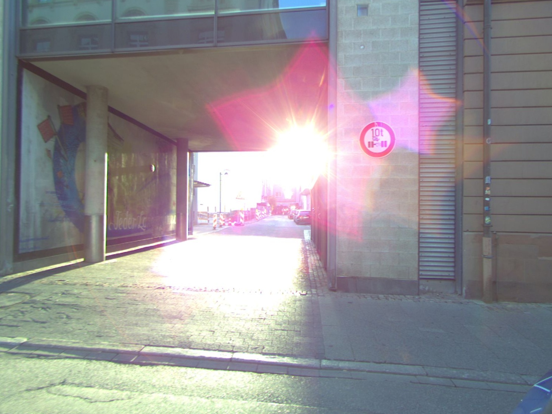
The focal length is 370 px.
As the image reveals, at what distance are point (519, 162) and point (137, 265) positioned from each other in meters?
7.56

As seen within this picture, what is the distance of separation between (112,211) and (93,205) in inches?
83.2

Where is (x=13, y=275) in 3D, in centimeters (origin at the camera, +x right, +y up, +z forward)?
(-507, -128, 678)

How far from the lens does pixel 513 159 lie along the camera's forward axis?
602 cm

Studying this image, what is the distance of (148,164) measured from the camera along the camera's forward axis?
43.6 feet

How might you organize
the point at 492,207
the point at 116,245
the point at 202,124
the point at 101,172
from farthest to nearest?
1. the point at 202,124
2. the point at 116,245
3. the point at 101,172
4. the point at 492,207

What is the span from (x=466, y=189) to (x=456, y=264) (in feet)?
3.94

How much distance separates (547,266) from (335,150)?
3627mm

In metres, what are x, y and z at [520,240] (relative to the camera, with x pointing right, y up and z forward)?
(3.74, -0.49, 5.99)

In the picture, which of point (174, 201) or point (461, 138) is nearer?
point (461, 138)

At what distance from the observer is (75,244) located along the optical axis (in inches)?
355

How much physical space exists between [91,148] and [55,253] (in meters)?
2.55

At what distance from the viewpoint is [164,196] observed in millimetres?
14980

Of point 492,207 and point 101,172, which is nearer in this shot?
point 492,207

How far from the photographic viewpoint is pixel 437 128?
21.0 feet

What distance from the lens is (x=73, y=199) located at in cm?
887

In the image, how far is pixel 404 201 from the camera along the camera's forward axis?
6.19 metres

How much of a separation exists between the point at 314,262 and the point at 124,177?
21.5ft

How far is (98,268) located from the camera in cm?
778

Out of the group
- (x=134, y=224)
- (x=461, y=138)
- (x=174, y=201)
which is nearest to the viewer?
(x=461, y=138)

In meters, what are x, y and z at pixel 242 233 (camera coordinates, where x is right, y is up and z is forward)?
(-1.91, -1.45, 20.81)

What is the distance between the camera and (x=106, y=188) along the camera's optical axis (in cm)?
901

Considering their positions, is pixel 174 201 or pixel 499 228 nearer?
pixel 499 228
